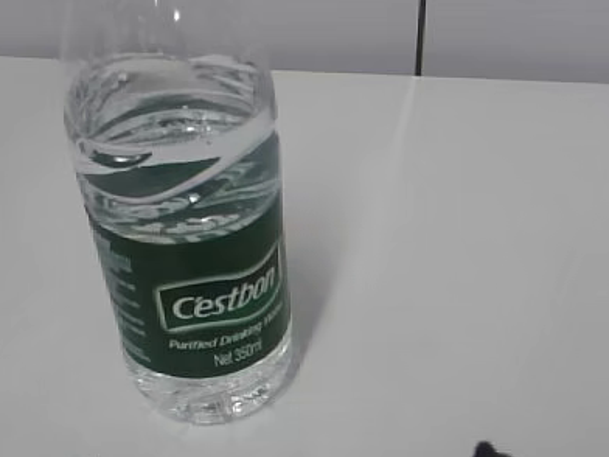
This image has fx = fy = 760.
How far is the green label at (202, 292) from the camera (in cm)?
24.3
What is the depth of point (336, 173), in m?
0.393
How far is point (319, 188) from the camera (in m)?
0.382
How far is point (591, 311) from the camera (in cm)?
30.2
